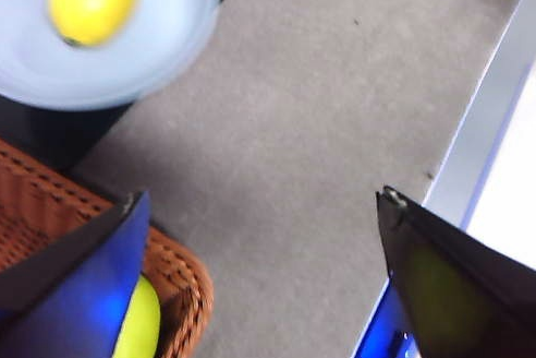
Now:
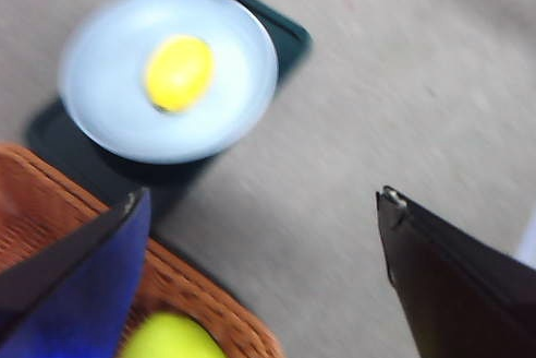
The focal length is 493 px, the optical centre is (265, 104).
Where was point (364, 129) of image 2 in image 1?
[290, 60]
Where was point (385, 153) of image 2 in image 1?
[311, 83]
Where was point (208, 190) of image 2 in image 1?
[130, 128]
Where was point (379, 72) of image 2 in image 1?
[305, 3]
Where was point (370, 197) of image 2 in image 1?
[297, 125]
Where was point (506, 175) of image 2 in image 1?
[426, 98]
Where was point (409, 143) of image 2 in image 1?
[334, 72]
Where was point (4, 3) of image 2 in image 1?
out of view
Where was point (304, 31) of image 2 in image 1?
out of view
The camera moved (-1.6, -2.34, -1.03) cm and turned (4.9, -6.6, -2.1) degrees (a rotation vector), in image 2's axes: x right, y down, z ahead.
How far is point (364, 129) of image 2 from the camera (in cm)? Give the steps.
Same point in image 1: (290, 60)
Lens distortion: small
Corrected for the turn = (290, 60) rotated by (-4.9, 6.6, 2.1) degrees = (348, 104)
Shift in y = 104 − 129 = -25 px
Pixels from centre = 104 − 104 = 0 px
Depth = (focal length × move down − pixels from centre × move ahead) ÷ shift = (493 × (-2.34) − 0 × (-1.03)) ÷ (-25) = (-1153.62 − 0) ÷ (-25) = -1153.62 ÷ (-25) = 46.1 cm
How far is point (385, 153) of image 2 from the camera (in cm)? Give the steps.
Same point in image 1: (311, 83)
Lens distortion: small
Corrected for the turn = (311, 83) rotated by (-4.9, 6.6, 2.1) degrees = (369, 128)
Shift in y = 128 − 153 = -25 px
Pixels from centre = 128 − 104 = 24 px
Depth = (focal length × move down − pixels from centre × move ahead) ÷ shift = (493 × (-2.34) − 24 × (-1.03)) ÷ (-25) = (-1153.62 − (-24.72)) ÷ (-25) = -1128.9 ÷ (-25) = 45.2 cm
